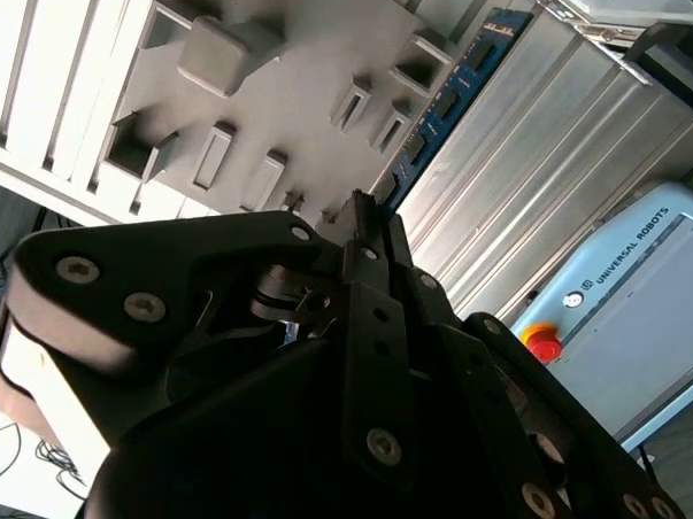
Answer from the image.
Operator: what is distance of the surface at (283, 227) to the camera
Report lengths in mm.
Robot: 117 millimeters
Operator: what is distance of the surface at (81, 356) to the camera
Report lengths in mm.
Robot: 70 millimeters
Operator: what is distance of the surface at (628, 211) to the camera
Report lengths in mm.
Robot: 369 millimeters
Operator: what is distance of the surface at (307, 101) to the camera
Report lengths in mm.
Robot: 354 millimeters
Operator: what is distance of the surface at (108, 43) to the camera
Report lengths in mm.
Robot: 336 millimeters
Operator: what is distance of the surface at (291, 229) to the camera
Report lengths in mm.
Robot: 120 millimeters
